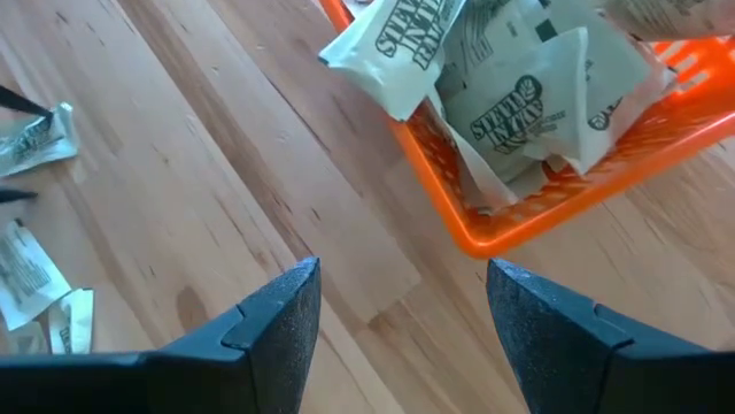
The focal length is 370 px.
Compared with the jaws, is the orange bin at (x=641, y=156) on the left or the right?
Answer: For alignment with the orange bin at (x=641, y=156), the direction of travel is right.
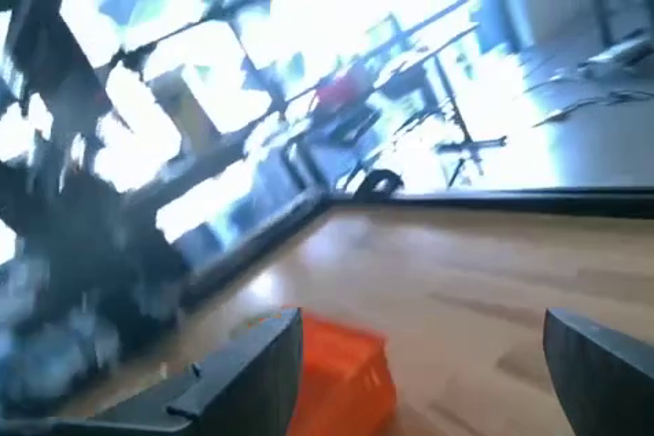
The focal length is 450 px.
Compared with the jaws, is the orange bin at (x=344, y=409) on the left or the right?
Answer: For alignment with the orange bin at (x=344, y=409), the direction of travel is left.
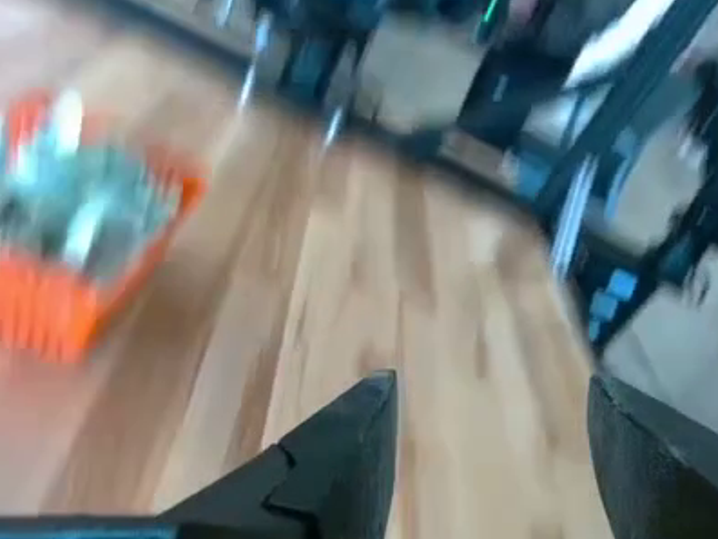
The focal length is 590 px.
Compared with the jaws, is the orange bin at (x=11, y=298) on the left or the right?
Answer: For alignment with the orange bin at (x=11, y=298), the direction of travel is left.
